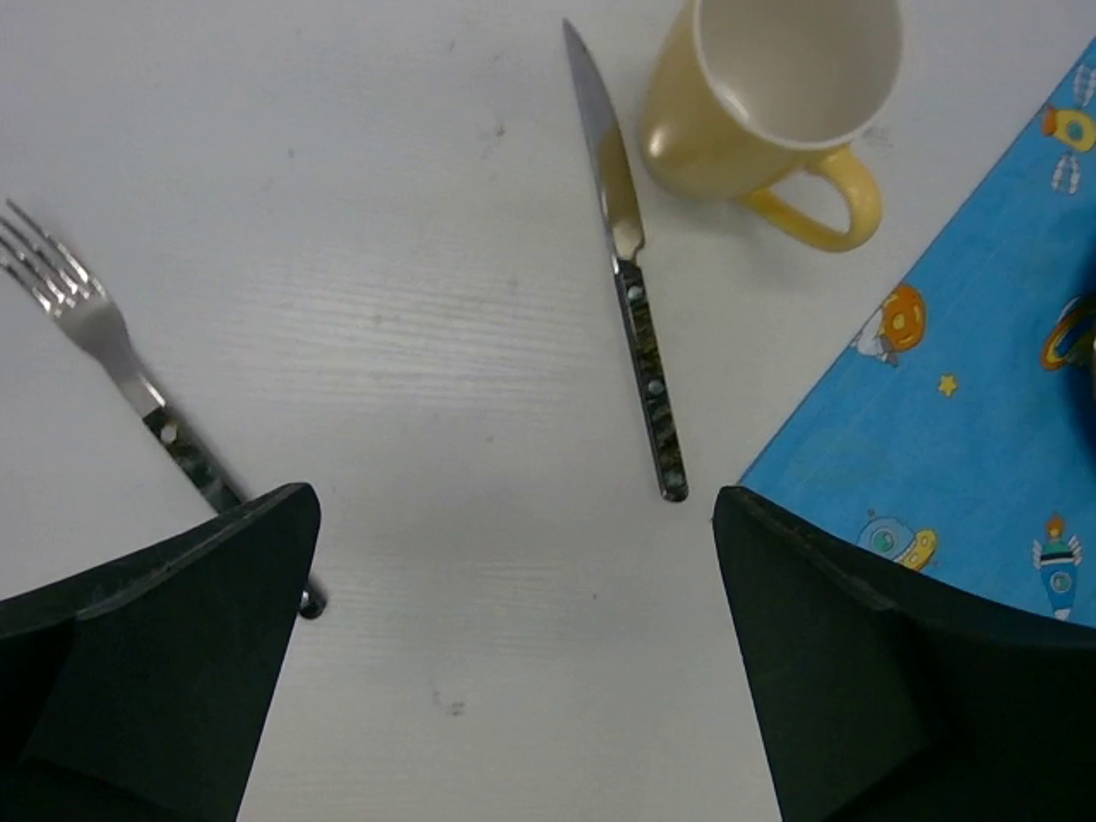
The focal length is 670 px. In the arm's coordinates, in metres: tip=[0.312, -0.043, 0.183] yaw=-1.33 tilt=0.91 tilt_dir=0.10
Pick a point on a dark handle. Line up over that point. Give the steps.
Dark handle: at (629, 274)
Where the gripper would land: (468, 463)
Gap right in the image ≈ 0.074 m
Gap up in the image ≈ 0.089 m
Image right, in the arm's axes = (cos(yaw), sin(yaw)) = (cos(-1.33), sin(-1.33)) = (0.238, -0.971)
Image up, in the arm's axes = (-sin(yaw), cos(yaw)) = (0.971, 0.238)
Move = gap right * image right + gap up * image up = 0.074 * (0.238, -0.971) + 0.089 * (0.971, 0.238) = (0.104, -0.051) m
Goal = tip + move = (0.312, -0.043) + (0.104, -0.051) = (0.416, -0.094) m
Distance to move = sqrt(0.104^2 + (-0.051)^2) = 0.116 m
Lined up already (within 0.02 m)? 0.116 >= 0.02, so no
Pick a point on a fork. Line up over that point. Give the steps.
Fork: at (40, 264)
Where the gripper would land: (468, 463)
Gap right in the image ≈ -0.185 m
Gap up in the image ≈ 0.086 m
Image right, in the arm's axes = (cos(yaw), sin(yaw)) = (cos(-1.33), sin(-1.33)) = (0.238, -0.971)
Image up, in the arm's axes = (-sin(yaw), cos(yaw)) = (0.971, 0.238)
Move = gap right * image right + gap up * image up = -0.185 * (0.238, -0.971) + 0.086 * (0.971, 0.238) = (0.039, 0.200) m
Goal = tip + move = (0.312, -0.043) + (0.039, 0.200) = (0.351, 0.157) m
Distance to move = sqrt(0.039^2 + 0.200^2) = 0.204 m
Lined up already (within 0.02 m)? 0.204 >= 0.02, so no
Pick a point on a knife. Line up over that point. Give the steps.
Knife: at (619, 197)
Where the gripper would land: (468, 463)
Gap right in the image ≈ 0.070 m
Gap up in the image ≈ 0.126 m
Image right, in the arm's axes = (cos(yaw), sin(yaw)) = (cos(-1.33), sin(-1.33)) = (0.238, -0.971)
Image up, in the arm's axes = (-sin(yaw), cos(yaw)) = (0.971, 0.238)
Move = gap right * image right + gap up * image up = 0.070 * (0.238, -0.971) + 0.126 * (0.971, 0.238) = (0.139, -0.038) m
Goal = tip + move = (0.312, -0.043) + (0.139, -0.038) = (0.451, -0.081) m
Distance to move = sqrt(0.139^2 + (-0.038)^2) = 0.144 m
Lined up already (within 0.02 m)? 0.144 >= 0.02, so no
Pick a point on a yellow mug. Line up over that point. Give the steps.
Yellow mug: at (762, 89)
Where the gripper would land: (468, 463)
Gap right in the image ≈ 0.112 m
Gap up in the image ≈ 0.152 m
Image right, in the arm's axes = (cos(yaw), sin(yaw)) = (cos(-1.33), sin(-1.33)) = (0.238, -0.971)
Image up, in the arm's axes = (-sin(yaw), cos(yaw)) = (0.971, 0.238)
Move = gap right * image right + gap up * image up = 0.112 * (0.238, -0.971) + 0.152 * (0.971, 0.238) = (0.174, -0.073) m
Goal = tip + move = (0.312, -0.043) + (0.174, -0.073) = (0.486, -0.116) m
Distance to move = sqrt(0.174^2 + (-0.073)^2) = 0.189 m
Lined up already (within 0.02 m)? 0.189 >= 0.02, so no
